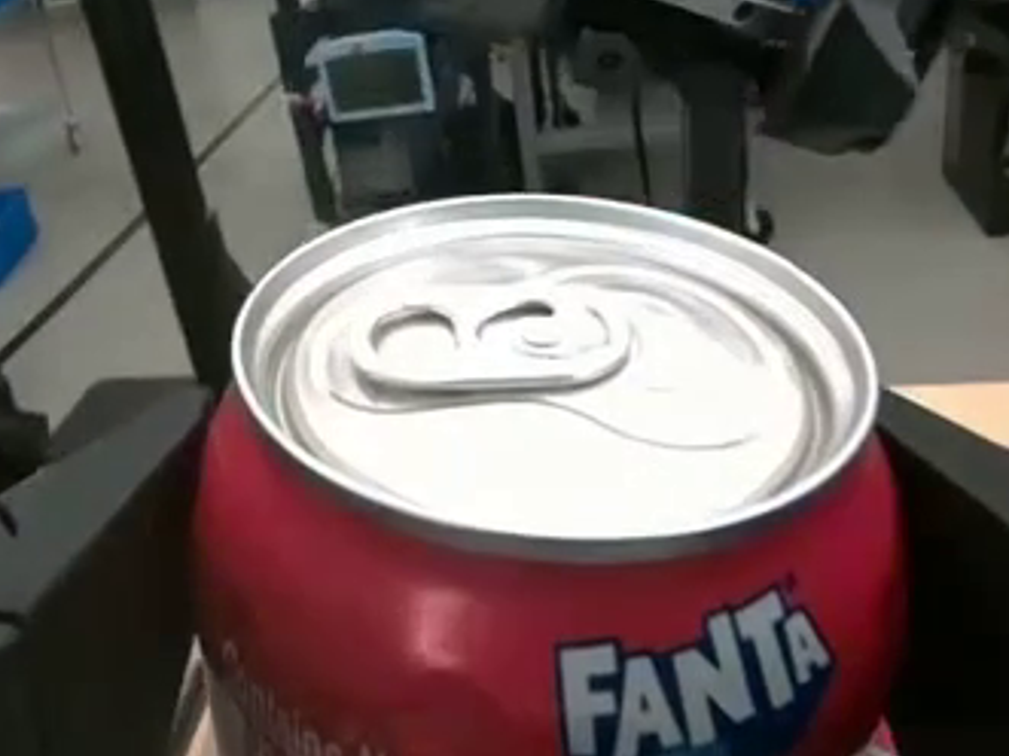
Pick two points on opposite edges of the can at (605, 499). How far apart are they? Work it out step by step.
Real span ≈ 5.6 cm
Endpoints: (199, 499), (894, 499)
Span in pixels = 894 - 199 = 695 px
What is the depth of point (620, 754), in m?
0.062
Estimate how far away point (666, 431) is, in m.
0.073
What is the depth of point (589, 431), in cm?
7.3
